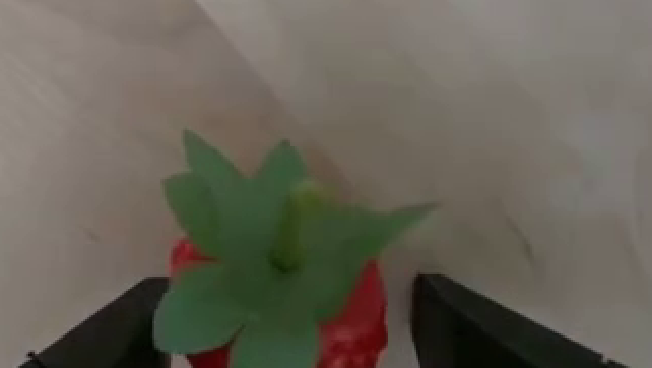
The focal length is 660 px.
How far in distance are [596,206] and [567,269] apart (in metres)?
0.011

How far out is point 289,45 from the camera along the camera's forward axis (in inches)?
4.03

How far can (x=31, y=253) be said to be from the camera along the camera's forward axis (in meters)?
0.110

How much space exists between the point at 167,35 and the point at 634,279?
84 millimetres

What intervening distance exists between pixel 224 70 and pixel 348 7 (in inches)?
0.84

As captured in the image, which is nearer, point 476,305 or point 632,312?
point 476,305

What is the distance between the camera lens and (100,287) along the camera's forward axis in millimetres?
112

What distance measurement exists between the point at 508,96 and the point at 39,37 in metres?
0.075

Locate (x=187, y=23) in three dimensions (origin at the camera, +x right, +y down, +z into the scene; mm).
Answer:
(-22, -25, 101)

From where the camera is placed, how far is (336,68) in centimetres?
10.4

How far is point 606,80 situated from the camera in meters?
0.105

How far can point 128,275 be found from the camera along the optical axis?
0.365ft

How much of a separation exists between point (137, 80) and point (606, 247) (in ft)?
0.261

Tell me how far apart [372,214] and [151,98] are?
40 millimetres

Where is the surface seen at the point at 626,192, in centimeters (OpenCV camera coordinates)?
(4.6, 0.1, 10.9)

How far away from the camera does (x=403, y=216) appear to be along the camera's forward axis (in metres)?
0.108

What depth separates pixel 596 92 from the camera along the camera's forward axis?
4.15 inches

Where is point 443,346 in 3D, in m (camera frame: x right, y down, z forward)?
(0.016, 0.023, 0.095)

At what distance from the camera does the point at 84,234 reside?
0.109 metres
